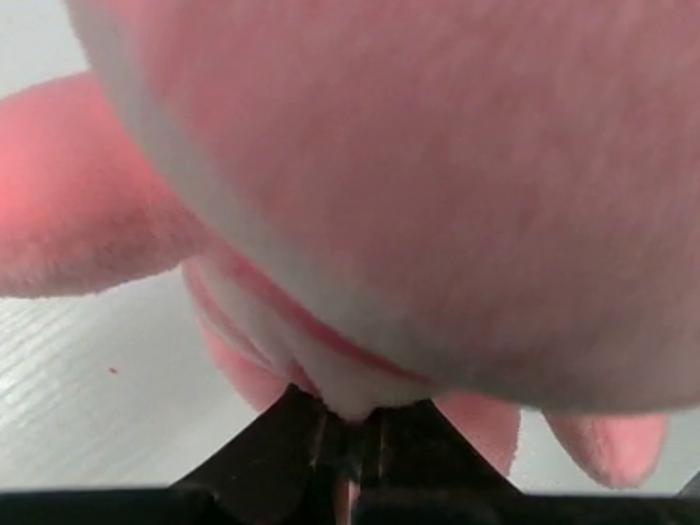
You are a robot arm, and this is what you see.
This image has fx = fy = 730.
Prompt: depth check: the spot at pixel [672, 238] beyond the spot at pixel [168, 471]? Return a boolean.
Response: False

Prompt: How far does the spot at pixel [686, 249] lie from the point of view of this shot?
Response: Its depth is about 6.0 cm.

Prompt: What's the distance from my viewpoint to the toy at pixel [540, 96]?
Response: 5.8 cm or so.

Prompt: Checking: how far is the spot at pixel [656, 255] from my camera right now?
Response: 6.1 cm or so.

